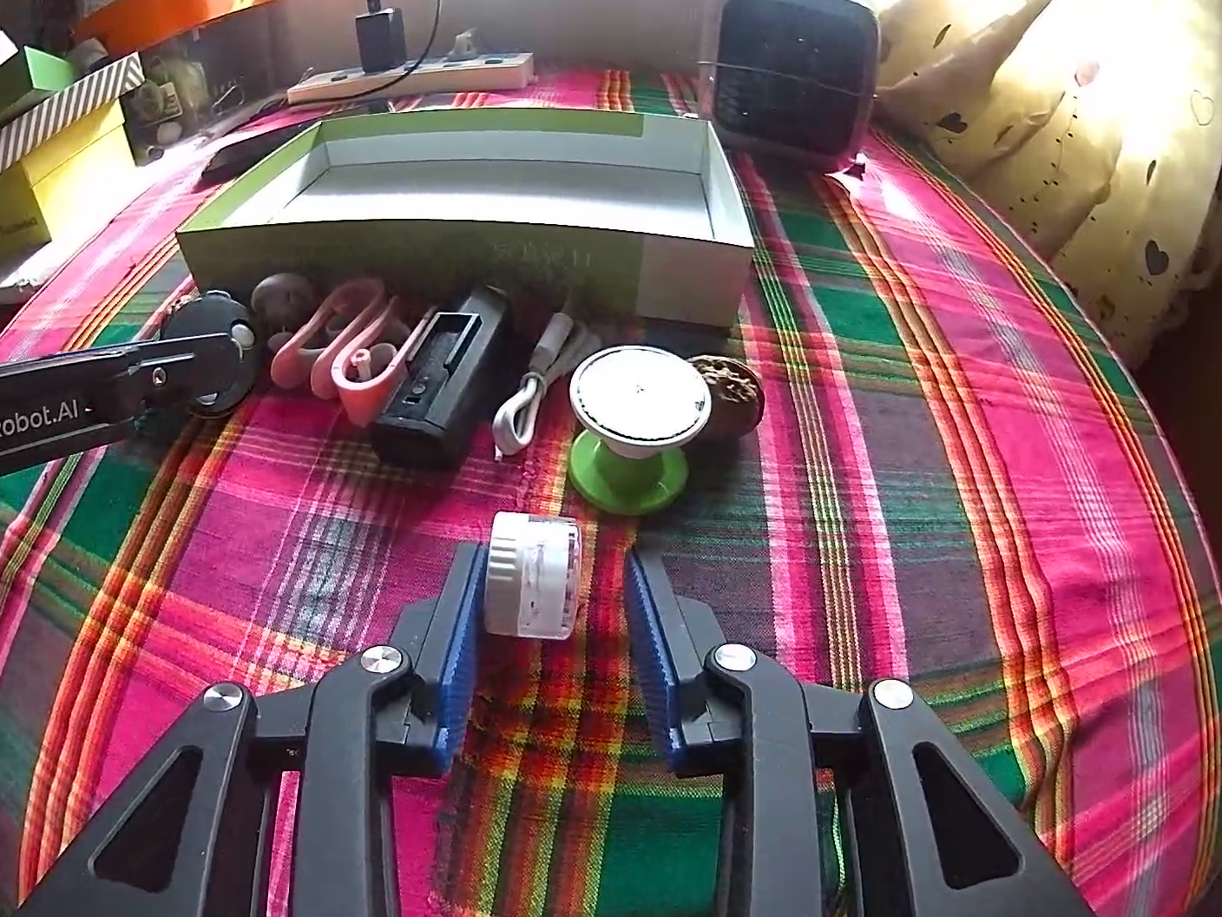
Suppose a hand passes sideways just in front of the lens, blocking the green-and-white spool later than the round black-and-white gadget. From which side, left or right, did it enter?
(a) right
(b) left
(b)
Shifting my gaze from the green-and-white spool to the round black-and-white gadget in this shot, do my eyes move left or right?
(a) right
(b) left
(b)
